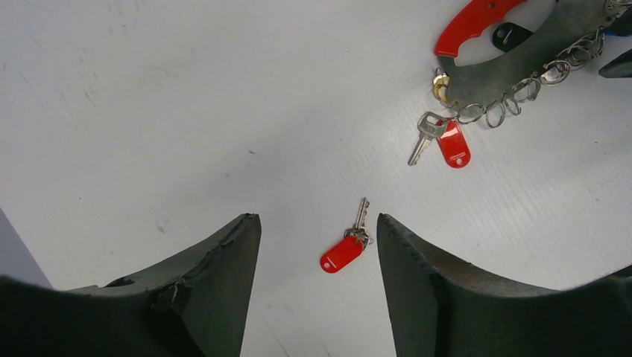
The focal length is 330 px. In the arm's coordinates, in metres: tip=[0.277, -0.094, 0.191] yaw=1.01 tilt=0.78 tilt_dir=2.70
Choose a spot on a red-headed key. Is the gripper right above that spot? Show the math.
Red-headed key: pixel (349, 248)
Where the gripper would land: (340, 182)
Offset right in the image ≈ 0.010 m
Offset up in the image ≈ -0.066 m
Image right, in the arm's axes = (cos(yaw), sin(yaw)) = (cos(1.01), sin(1.01)) = (0.532, 0.847)
Image up, in the arm's axes = (-sin(yaw), cos(yaw)) = (-0.847, 0.532)
Move = offset right × image right + offset up × image up = 0.010 × (0.532, 0.847) + (-0.066) × (-0.847, 0.532) = (0.061, -0.027) m
New position = tip + move = (0.277, -0.094) + (0.061, -0.027) = (0.338, -0.121) m
Distance to move = √(0.061² + (-0.027)²) = 0.067 m
Lined up (within 0.02 m)? 0.067 ≥ 0.02, so no
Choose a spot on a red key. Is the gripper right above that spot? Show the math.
Red key: pixel (453, 144)
Where the gripper would land: (340, 182)
Offset right in the image ≈ 0.104 m
Offset up in the image ≈ 0.037 m
Image right, in the arm's axes = (cos(yaw), sin(yaw)) = (cos(1.01), sin(1.01)) = (0.532, 0.847)
Image up, in the arm's axes = (-sin(yaw), cos(yaw)) = (-0.847, 0.532)
Move = offset right × image right + offset up × image up = 0.104 × (0.532, 0.847) + 0.037 × (-0.847, 0.532) = (0.024, 0.108) m
New position = tip + move = (0.277, -0.094) + (0.024, 0.108) = (0.301, 0.014) m
Distance to move = √(0.024² + 0.108²) = 0.111 m
Lined up (within 0.02 m)? 0.111 ≥ 0.02, so no
